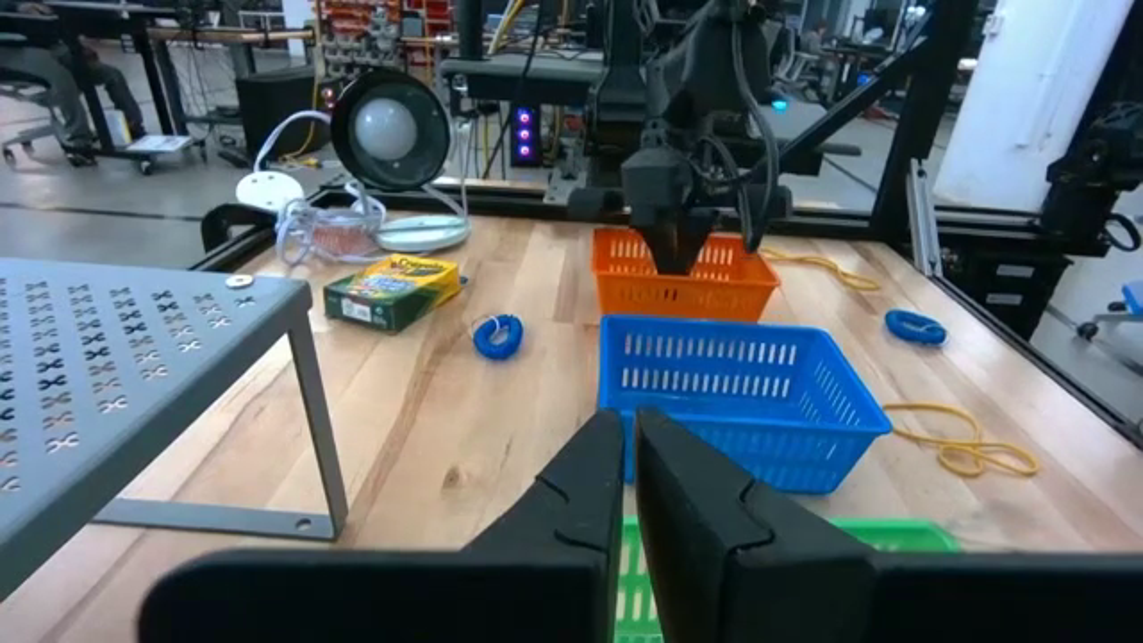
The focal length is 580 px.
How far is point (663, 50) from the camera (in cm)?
45.8
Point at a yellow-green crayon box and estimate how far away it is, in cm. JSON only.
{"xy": [383, 297], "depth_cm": 46.5}
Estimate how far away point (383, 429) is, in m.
0.361
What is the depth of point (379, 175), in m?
0.551
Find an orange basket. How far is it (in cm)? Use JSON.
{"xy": [727, 286], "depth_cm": 46.3}
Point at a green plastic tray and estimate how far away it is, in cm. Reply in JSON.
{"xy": [890, 534], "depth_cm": 23.7}
